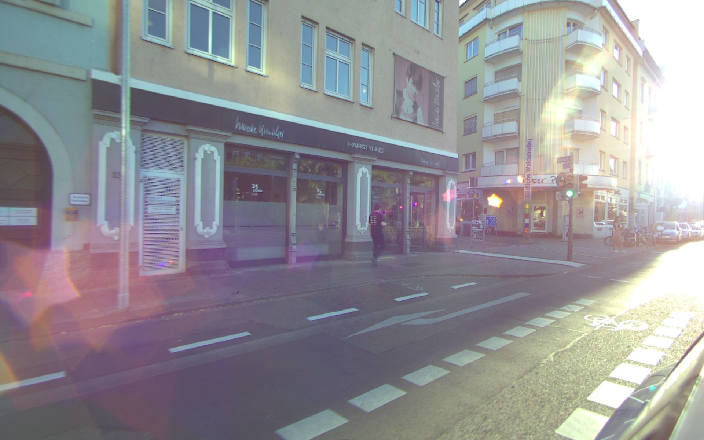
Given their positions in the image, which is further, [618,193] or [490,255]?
[618,193]

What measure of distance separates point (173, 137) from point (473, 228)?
42.8ft

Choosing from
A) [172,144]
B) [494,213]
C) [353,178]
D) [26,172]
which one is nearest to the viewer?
[26,172]

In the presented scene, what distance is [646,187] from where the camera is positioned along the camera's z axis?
3829cm

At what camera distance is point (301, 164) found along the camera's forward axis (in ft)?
40.1

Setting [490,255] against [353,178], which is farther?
[490,255]

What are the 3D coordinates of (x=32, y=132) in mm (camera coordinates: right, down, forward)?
(-5682, -1454, 6569)

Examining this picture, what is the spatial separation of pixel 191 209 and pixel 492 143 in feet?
90.4

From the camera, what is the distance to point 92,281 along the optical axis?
682 cm

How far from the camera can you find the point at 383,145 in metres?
12.2

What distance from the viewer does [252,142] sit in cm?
911

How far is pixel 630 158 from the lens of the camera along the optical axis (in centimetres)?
3367

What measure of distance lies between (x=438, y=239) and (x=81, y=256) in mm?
11877

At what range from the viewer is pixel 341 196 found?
11752mm

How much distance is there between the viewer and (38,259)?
6.68m

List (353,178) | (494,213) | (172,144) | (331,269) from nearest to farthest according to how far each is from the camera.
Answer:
(172,144) → (331,269) → (353,178) → (494,213)

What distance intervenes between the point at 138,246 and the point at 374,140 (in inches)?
287

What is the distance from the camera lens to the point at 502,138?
29.1 m

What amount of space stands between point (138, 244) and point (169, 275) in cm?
94

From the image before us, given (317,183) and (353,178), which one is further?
(317,183)

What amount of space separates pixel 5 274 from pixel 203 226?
11.2 feet

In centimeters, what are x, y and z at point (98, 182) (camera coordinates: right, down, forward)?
(-476, -61, 697)

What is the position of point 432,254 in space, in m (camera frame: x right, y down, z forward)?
(3.10, 1.36, 13.32)
